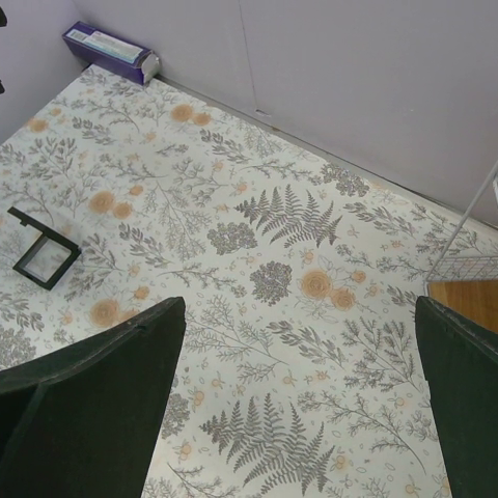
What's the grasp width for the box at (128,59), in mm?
58
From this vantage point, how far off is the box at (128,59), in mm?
680
